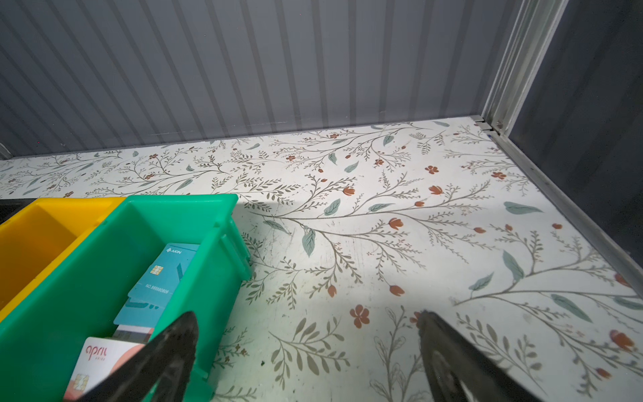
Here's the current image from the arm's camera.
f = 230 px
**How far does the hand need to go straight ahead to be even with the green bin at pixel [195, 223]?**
126 millimetres

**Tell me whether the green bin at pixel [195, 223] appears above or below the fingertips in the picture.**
above

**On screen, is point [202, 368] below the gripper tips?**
yes

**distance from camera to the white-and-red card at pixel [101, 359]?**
166 millimetres

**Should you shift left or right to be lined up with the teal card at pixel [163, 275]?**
left

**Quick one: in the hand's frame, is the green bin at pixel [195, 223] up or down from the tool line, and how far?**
down: 34 millimetres

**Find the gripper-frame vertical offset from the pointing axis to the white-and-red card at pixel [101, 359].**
down: 89 millimetres

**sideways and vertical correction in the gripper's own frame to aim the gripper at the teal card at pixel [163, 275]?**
left: 138 millimetres, then down: 72 millimetres

